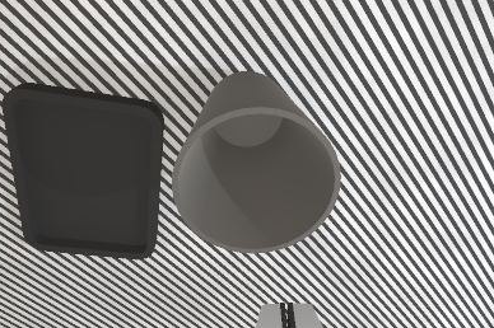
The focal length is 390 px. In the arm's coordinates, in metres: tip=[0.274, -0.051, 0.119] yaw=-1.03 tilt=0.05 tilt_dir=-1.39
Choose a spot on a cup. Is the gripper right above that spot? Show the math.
Cup: pixel (255, 169)
Where the gripper would land: (253, 115)
Gap right in the picture ≈ -0.001 m
Gap up in the picture ≈ -0.027 m
Picture right, in the arm's axes = (cos(yaw), sin(yaw)) = (cos(-1.03), sin(-1.03)) = (0.515, -0.857)
Picture up, in the arm's axes = (-sin(yaw), cos(yaw)) = (0.857, 0.515)
Move = gap right × picture right + gap up × picture up = -0.001 × (0.515, -0.857) + (-0.027) × (0.857, 0.515) = (-0.024, -0.013) m
New position = tip + move = (0.274, -0.051) + (-0.024, -0.013) = (0.250, -0.064) m
Length of the move = √((-0.024)² + (-0.013)²) = 0.027 m
Lined up (within 0.02 m)? 0.027 ≥ 0.02, so no
